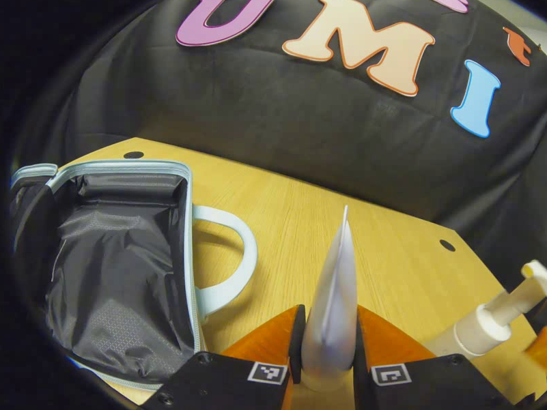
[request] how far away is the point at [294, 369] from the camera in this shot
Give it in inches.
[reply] Around 2.7 inches.
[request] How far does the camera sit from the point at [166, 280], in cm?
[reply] Roughly 19.6 centimeters.
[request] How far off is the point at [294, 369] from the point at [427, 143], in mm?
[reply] Approximately 583 millimeters.
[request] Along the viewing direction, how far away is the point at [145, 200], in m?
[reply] Maybe 0.283 meters.
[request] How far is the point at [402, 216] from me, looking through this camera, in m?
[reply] The camera is 0.531 meters from the point at [402, 216].
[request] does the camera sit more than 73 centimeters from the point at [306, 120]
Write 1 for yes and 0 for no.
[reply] 0
